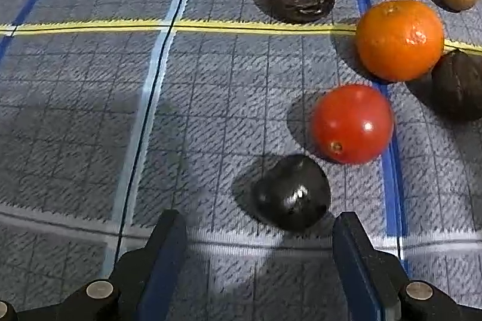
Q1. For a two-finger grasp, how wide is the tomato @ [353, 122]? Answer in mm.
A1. 31

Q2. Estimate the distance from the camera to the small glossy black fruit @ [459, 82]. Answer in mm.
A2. 142

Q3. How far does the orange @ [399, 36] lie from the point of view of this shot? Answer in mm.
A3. 143

